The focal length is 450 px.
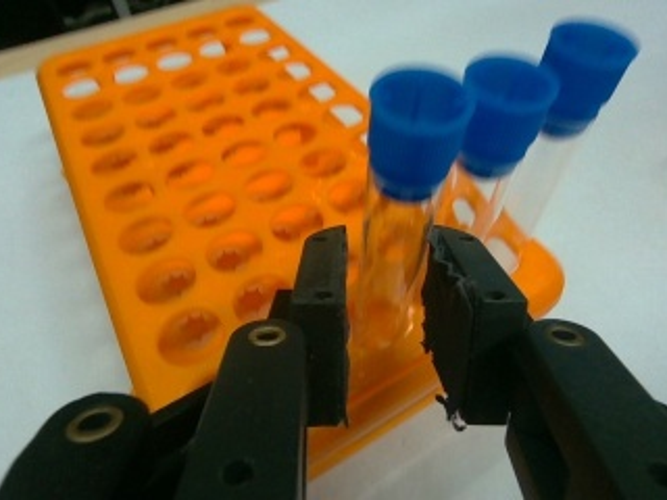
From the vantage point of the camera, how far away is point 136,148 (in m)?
0.185

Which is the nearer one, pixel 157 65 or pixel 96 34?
pixel 157 65

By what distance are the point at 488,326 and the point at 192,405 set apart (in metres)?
0.048

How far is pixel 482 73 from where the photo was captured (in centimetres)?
8.1

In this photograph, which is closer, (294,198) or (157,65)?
(294,198)

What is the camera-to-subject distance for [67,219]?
9.06 inches

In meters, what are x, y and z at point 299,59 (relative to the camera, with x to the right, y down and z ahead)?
(-0.017, -0.096, 0.227)

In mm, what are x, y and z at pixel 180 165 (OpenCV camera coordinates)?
(-60, -33, 178)

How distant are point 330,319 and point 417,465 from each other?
97 millimetres

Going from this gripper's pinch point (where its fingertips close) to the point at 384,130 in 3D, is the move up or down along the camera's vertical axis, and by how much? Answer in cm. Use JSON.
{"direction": "up", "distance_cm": 2.4}

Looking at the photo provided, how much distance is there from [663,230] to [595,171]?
0.149 feet

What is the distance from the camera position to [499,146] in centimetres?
8.1

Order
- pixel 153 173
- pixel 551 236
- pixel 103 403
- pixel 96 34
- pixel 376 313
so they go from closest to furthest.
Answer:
pixel 103 403 → pixel 376 313 → pixel 153 173 → pixel 551 236 → pixel 96 34

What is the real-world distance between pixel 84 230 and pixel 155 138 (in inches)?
2.02

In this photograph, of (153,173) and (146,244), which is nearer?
(146,244)

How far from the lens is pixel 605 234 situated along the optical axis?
20.4cm

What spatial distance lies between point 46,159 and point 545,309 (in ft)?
0.891

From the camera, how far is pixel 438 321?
0.284 ft

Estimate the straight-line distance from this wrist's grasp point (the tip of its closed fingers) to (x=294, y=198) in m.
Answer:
0.061

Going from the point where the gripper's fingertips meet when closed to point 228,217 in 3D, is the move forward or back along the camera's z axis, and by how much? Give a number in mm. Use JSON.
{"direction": "forward", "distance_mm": 46}

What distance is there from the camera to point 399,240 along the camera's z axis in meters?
0.080

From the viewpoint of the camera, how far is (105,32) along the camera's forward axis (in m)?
0.408

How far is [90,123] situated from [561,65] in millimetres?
187

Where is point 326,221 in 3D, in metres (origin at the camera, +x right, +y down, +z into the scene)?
(-0.002, -0.010, 0.155)

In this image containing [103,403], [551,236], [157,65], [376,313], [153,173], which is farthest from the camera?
[157,65]

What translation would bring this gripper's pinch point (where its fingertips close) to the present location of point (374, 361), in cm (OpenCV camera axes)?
(-0.2, 2.1, 0.3)

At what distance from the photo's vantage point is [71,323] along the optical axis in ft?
0.624
